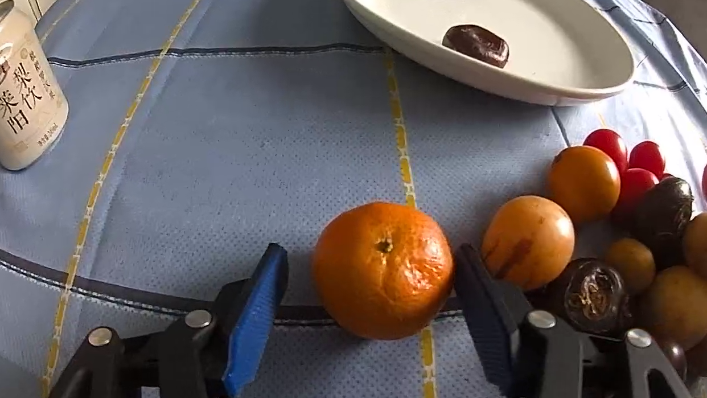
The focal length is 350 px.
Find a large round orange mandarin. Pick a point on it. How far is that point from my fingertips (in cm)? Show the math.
Where the fingertips would meet: at (368, 256), depth ~ 13.1 cm
Large round orange mandarin: at (381, 266), depth ~ 9.6 cm
Ahead = object depth - fingertip depth = 9.6 - 13.1 = -3.5 cm
Right of the fingertips ~ 0.4 cm
Down from the fingertips ~ -0.6 cm
Distance = sqrt(ahead**2 + right**2 + down**2) = sqrt((-3.5)**2 + 0.4**2 + (-0.6)**2) = 3.6 cm
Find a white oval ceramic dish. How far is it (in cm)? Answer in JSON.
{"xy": [568, 55], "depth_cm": 25.3}
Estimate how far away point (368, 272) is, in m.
0.10
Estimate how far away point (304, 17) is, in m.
0.24
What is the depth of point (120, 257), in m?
0.12
